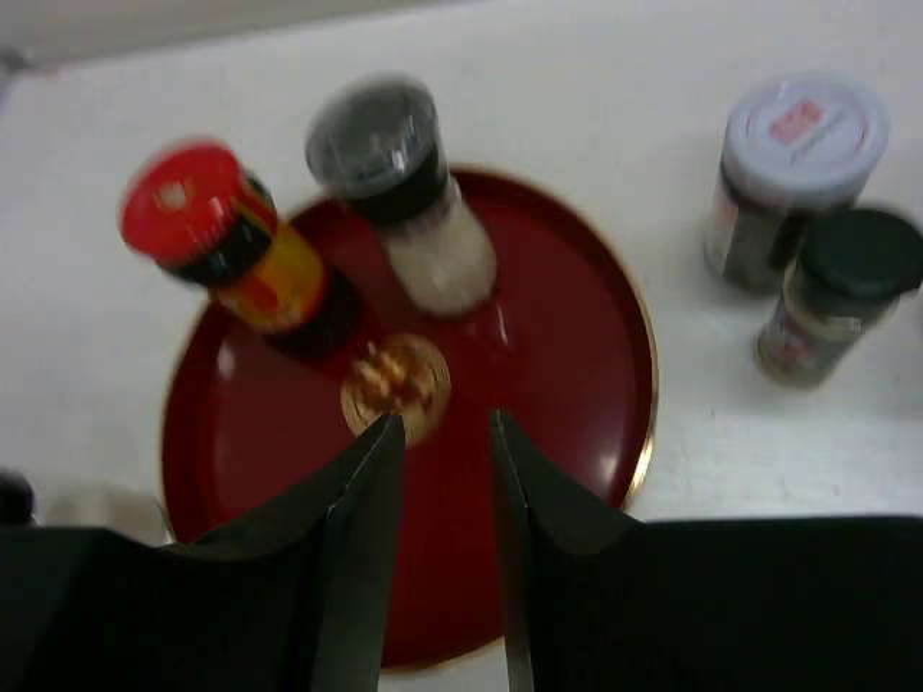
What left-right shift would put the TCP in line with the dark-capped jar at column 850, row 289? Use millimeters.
Right: 142 mm.
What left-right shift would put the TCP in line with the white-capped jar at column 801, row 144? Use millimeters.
Right: 147 mm.
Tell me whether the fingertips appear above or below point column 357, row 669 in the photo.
Above.
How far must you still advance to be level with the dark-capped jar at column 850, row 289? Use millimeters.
63 mm.
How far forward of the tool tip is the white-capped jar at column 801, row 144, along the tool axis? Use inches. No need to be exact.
5 in.
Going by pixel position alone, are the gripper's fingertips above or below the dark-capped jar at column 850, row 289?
Below.
